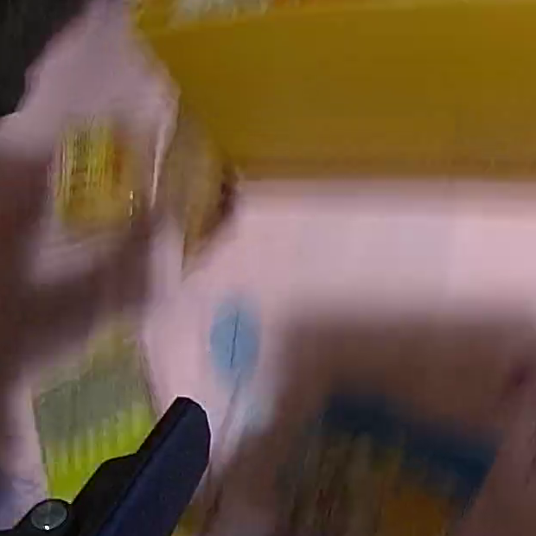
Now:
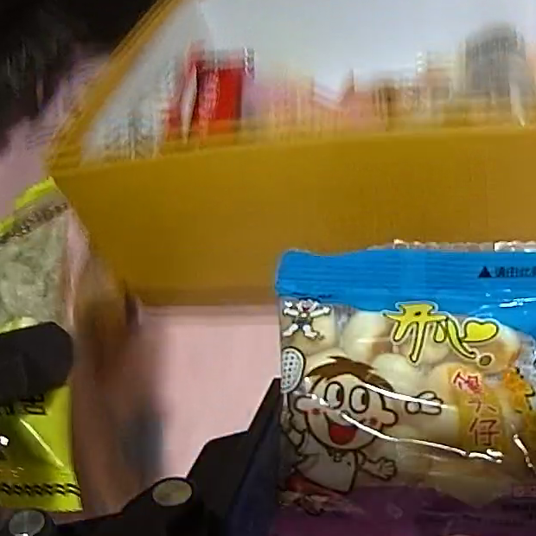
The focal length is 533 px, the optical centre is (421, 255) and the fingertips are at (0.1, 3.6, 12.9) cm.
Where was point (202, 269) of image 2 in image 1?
[313, 139]
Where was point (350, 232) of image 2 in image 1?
[482, 115]
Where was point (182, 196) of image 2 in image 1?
[294, 57]
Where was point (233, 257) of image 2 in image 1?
[350, 130]
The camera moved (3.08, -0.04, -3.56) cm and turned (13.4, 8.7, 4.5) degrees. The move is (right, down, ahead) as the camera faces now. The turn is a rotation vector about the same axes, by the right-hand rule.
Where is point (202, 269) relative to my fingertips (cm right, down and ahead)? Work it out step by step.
Same point in image 1: (313, 139)
Lens distortion: too large to triangulate
Estimated depth ≈ 25.1 cm
Right of the camera ≈ -11.0 cm
Down from the camera ≈ 0.7 cm
Offset = (right, down, depth) - fingertips = (-11.0, 0.7, 25.1) - (0.1, 3.6, 12.9) = (-11.1, -2.9, 12.2) cm
Between the fingers? no
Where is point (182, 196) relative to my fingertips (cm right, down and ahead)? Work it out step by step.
Same point in image 1: (294, 57)
Lens distortion: too large to triangulate
Estimated depth ≈ 21.1 cm
Right of the camera ≈ -10.2 cm
Down from the camera ≈ -2.5 cm
Offset = (right, down, depth) - fingertips = (-10.2, -2.5, 21.1) - (0.1, 3.6, 12.9) = (-10.3, -6.1, 8.2) cm
Between the fingers? no
